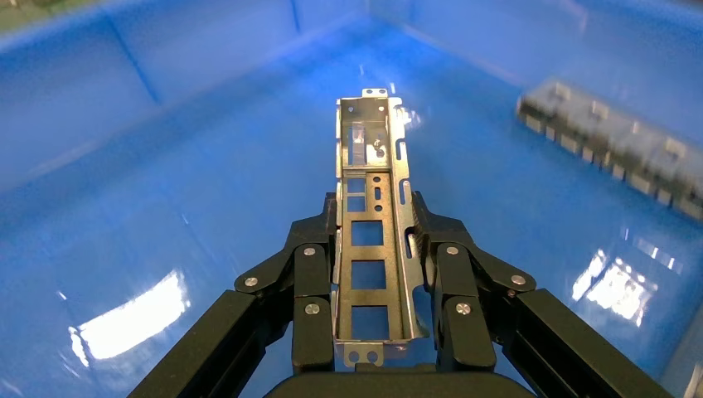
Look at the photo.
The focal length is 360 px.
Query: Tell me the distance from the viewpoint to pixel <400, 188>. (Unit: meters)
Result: The estimated depth of pixel <400, 188> from the camera is 0.166 meters.
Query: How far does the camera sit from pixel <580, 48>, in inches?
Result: Pixel <580, 48> has a depth from the camera of 8.1 inches.
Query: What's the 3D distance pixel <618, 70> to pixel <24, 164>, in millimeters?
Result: In the real scene, pixel <618, 70> and pixel <24, 164> are separated by 348 millimeters, point to point.
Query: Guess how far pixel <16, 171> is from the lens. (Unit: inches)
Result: Seen from the camera, pixel <16, 171> lies at a depth of 8.5 inches.
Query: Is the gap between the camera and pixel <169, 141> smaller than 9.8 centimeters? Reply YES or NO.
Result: NO
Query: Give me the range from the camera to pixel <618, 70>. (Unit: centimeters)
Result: Seen from the camera, pixel <618, 70> lies at a depth of 19.8 centimeters.
